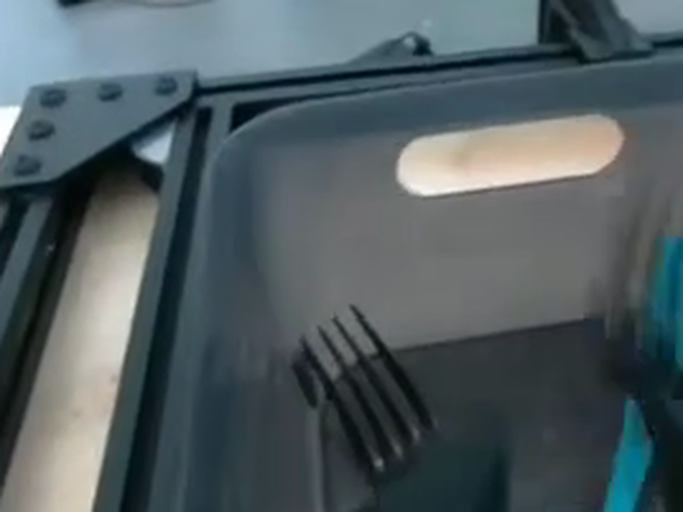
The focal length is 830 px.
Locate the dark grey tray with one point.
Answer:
(238, 314)

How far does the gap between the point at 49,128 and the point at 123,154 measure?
0.097ft

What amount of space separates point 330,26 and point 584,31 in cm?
193.3

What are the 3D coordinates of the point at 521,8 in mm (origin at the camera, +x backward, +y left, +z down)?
(-2110, -465, -638)

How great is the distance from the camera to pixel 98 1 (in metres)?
2.497

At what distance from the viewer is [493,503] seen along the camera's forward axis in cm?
7.9

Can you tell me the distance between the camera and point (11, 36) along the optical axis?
2.415 m

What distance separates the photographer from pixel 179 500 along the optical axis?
19.7 cm

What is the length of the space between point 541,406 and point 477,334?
1.36 inches

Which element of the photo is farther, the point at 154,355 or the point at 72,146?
the point at 72,146

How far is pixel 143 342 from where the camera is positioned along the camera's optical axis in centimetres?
24.8

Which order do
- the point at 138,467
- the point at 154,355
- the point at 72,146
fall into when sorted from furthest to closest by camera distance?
the point at 72,146 > the point at 154,355 > the point at 138,467

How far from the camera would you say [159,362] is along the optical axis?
0.805 ft

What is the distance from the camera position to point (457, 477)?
7.9cm

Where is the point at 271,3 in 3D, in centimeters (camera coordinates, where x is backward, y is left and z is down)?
(-231.7, 17.3, -67.2)

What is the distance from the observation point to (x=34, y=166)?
0.315 m

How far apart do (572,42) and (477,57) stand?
0.129ft
